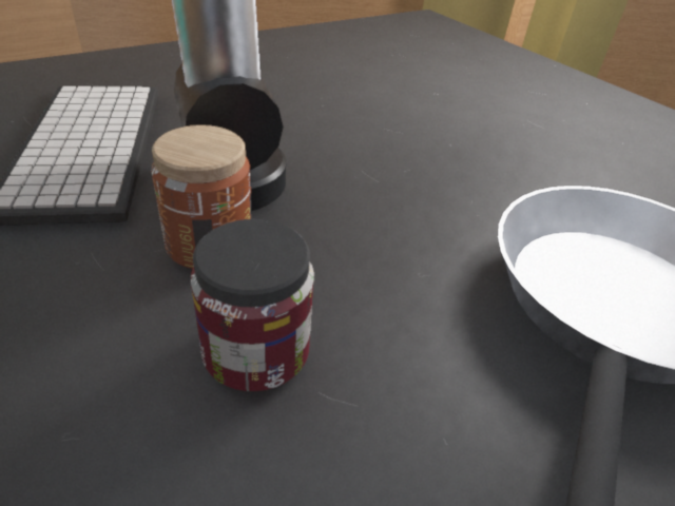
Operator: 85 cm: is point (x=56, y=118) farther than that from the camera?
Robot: No.
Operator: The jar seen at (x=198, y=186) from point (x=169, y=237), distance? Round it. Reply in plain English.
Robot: As the crow flies, the jar seen at (x=198, y=186) to point (x=169, y=237) is 7 cm.
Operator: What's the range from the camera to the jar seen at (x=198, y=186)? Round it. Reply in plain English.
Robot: The z-distance from the camera to the jar seen at (x=198, y=186) is 40 cm.
